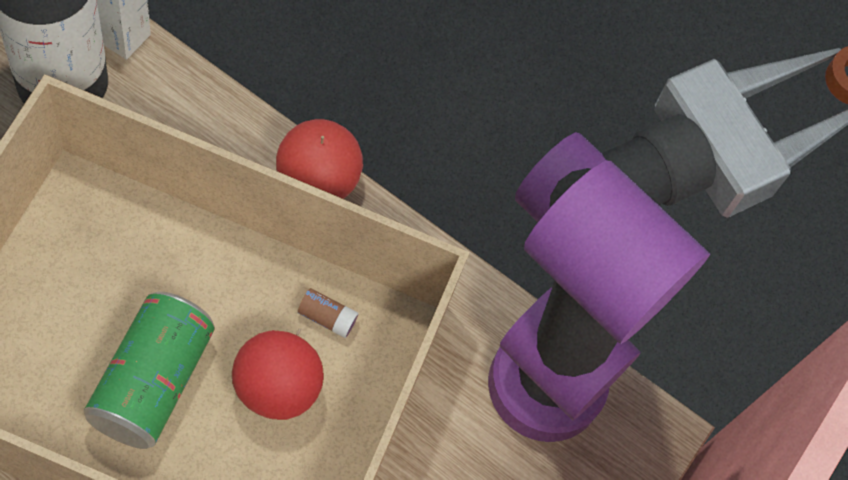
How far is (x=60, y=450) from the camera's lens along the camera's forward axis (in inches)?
42.26

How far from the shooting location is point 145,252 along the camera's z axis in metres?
1.163

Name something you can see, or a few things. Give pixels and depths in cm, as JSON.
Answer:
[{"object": "battery", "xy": [327, 312], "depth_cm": 113.5}]

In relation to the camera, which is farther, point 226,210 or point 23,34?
point 226,210

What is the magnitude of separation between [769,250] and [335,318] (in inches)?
53.98

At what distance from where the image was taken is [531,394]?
1.113m

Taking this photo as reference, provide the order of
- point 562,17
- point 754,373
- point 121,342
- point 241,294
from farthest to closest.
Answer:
1. point 562,17
2. point 754,373
3. point 241,294
4. point 121,342

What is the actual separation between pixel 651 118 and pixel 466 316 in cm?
131.1

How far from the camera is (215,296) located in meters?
1.154

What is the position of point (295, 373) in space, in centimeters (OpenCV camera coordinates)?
(-10.7, 11.1, 105.3)

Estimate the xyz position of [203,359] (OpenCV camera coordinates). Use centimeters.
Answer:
(-19.7, 10.7, 112.6)

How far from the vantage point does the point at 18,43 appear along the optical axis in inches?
43.62

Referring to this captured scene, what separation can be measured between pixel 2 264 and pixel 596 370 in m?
0.539

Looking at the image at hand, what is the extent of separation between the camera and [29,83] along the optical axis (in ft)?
3.822

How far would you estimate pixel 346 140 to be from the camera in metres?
1.167

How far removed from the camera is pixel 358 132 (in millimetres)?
2295

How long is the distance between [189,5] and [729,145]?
149.1 cm

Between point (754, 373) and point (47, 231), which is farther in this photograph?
point (754, 373)
